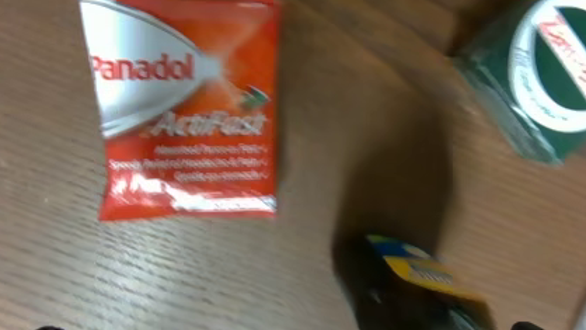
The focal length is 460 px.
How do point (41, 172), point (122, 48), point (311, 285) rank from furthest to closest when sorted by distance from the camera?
point (311, 285), point (41, 172), point (122, 48)

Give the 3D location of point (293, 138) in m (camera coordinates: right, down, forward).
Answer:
(0.000, -0.012, 0.213)

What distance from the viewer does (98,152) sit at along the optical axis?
202 millimetres

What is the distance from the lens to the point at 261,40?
0.17m

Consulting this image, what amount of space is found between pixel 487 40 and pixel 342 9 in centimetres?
6.4

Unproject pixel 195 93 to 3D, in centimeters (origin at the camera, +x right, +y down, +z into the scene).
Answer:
(-3.7, -2.7, 17.1)

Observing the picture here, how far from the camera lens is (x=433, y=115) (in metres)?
0.22

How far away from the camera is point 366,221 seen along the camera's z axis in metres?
0.22

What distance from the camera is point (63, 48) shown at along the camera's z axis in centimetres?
19.5

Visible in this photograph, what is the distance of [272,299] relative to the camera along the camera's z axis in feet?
0.73

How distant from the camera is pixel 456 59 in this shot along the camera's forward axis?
0.692 ft

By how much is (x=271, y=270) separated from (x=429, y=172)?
0.09m

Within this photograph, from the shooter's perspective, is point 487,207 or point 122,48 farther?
point 487,207

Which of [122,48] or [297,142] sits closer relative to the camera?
[122,48]

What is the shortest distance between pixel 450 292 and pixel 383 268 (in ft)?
0.09

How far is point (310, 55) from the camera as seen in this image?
208 millimetres

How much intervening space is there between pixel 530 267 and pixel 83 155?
0.23 meters

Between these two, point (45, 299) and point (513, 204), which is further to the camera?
point (513, 204)

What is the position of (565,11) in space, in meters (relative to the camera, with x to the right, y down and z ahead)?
(0.113, -0.063, 0.194)

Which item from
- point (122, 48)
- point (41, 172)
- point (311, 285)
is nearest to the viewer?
point (122, 48)

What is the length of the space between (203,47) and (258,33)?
0.02 meters

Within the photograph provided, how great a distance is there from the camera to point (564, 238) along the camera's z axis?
0.24 meters

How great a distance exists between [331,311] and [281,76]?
0.389 ft
